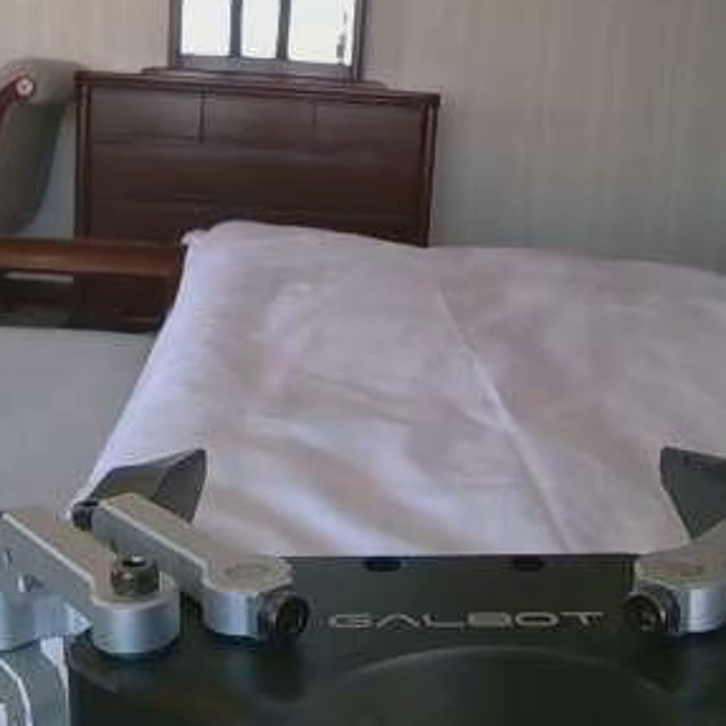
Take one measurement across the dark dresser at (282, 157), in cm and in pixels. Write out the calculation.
True size: about 111.9 cm
Edges: (80, 154), (432, 160)
Size in pixels = sqrt((432 - 80)^2 + (160 - 154)^2) = 352 px
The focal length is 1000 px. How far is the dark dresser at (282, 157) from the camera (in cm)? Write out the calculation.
Depth = focal length * true size / size in pixels = 1000 * 111.9 / 352 = 317.9 cm
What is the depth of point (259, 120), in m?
3.181
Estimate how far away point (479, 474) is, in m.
0.706
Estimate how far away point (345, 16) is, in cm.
359.1
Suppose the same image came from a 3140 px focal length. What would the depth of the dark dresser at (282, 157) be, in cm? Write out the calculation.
Depth = focal length * true size / size in pixels = 3140 * 111.9 / 352 = 998.2 cm
